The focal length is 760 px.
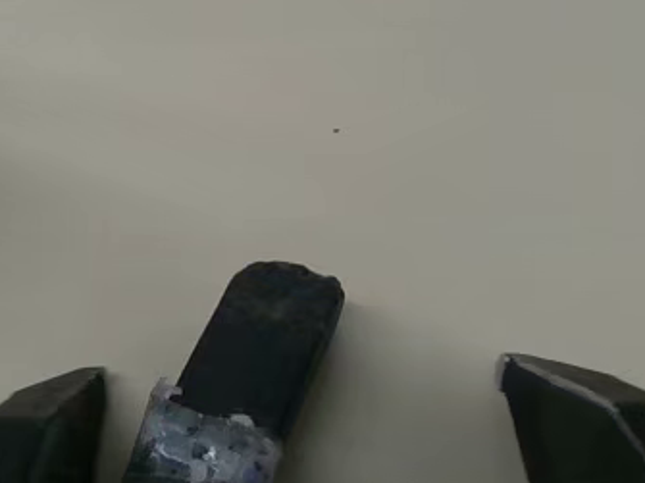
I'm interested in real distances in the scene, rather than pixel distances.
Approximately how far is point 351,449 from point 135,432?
29 millimetres

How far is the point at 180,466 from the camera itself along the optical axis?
8.3 centimetres

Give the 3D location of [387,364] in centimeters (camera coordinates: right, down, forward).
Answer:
(0.9, 1.8, 10.8)

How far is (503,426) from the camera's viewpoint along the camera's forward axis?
10.5cm

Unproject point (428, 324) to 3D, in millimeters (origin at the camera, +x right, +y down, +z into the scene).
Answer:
(15, 12, 112)

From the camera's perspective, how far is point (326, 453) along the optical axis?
10.1cm

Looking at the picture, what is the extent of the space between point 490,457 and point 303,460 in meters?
0.025

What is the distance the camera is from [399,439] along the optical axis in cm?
10.3

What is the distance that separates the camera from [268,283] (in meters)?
0.100

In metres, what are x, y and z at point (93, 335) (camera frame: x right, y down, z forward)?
(-0.033, 0.013, 0.106)

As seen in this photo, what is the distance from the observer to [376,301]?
114 millimetres

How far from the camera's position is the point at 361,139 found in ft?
0.436

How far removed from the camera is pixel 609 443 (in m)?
0.075

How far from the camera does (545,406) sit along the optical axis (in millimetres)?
89

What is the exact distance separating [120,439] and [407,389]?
4.0cm
